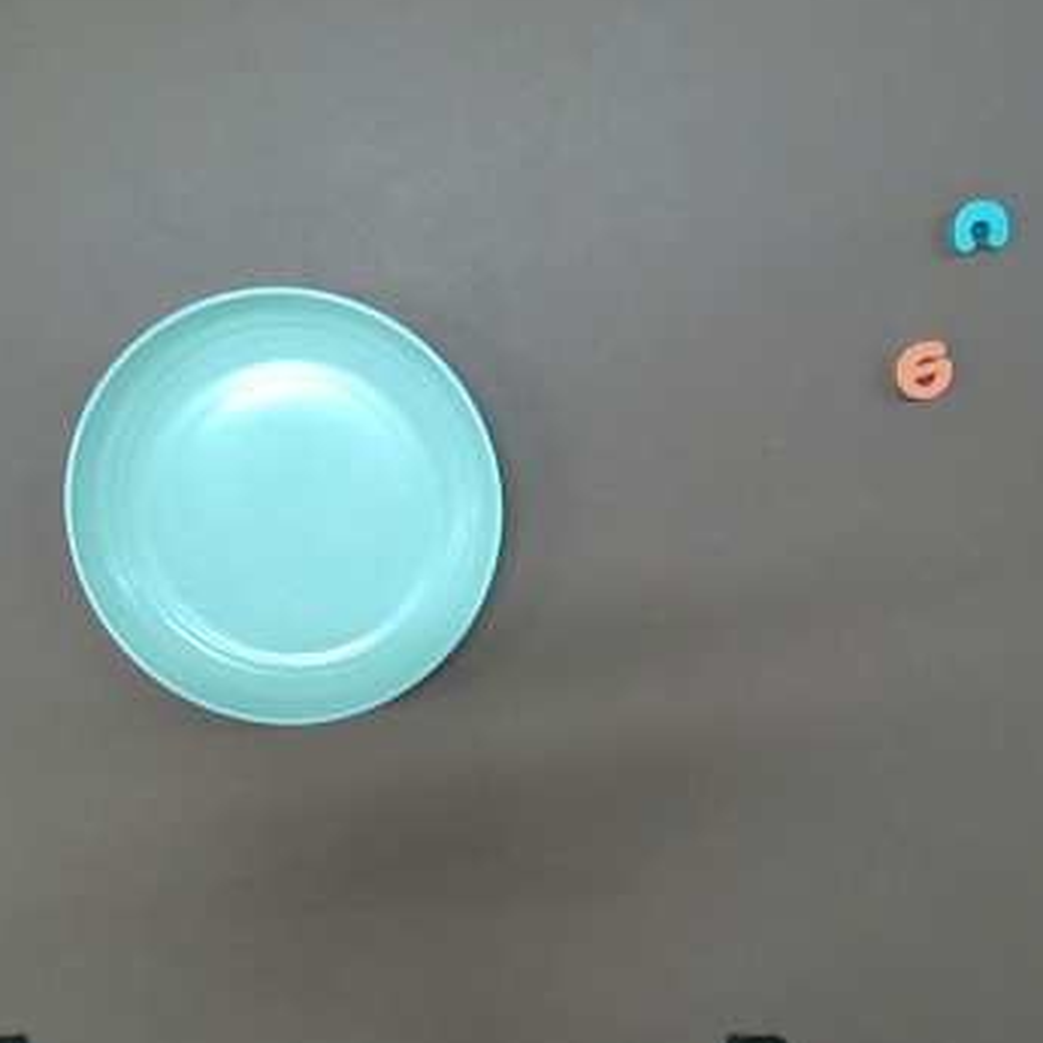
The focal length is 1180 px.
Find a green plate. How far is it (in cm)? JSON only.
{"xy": [282, 482], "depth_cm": 54.3}
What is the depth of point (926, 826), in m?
0.580
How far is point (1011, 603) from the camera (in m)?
0.558
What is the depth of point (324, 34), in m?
0.511
